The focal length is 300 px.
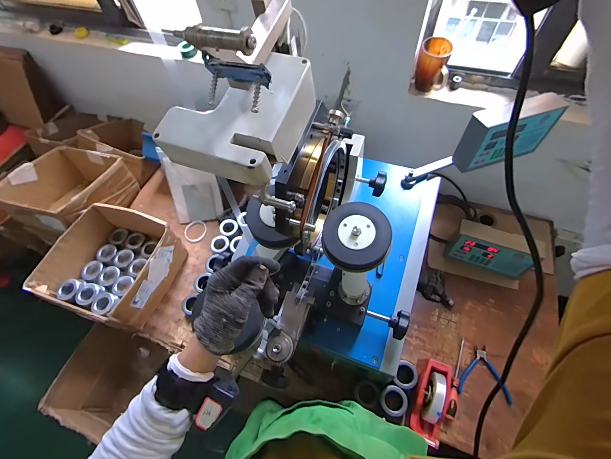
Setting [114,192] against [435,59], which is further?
[114,192]

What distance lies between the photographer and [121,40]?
112.5 centimetres

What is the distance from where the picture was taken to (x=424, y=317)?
3.000 feet

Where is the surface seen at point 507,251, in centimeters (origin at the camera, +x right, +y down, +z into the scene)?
(57.6, 6.4, 84.4)

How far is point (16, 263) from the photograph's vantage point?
1.631 meters

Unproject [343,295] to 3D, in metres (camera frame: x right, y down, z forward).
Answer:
(0.089, 0.152, 0.683)

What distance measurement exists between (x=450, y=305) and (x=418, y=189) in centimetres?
37.7

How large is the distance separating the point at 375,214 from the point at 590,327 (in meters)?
0.444

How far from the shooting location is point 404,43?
0.781 meters

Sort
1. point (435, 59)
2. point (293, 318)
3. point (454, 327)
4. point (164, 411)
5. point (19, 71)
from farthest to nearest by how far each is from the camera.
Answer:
point (19, 71) → point (454, 327) → point (435, 59) → point (293, 318) → point (164, 411)

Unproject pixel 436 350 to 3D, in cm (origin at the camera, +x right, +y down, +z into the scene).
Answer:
(38.8, 35.8, 87.5)

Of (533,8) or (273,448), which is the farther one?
(273,448)

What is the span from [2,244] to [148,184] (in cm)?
105.0

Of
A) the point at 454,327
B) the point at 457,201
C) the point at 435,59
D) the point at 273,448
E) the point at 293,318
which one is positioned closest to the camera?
the point at 273,448

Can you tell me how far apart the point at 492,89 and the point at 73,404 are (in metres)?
1.589

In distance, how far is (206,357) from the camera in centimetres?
34.9

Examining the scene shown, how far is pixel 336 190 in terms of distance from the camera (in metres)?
0.738

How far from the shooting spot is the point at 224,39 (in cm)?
17.6

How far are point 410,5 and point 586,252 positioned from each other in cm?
78.4

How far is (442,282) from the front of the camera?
0.953 m

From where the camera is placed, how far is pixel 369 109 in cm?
94.0

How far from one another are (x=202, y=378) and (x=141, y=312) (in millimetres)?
688
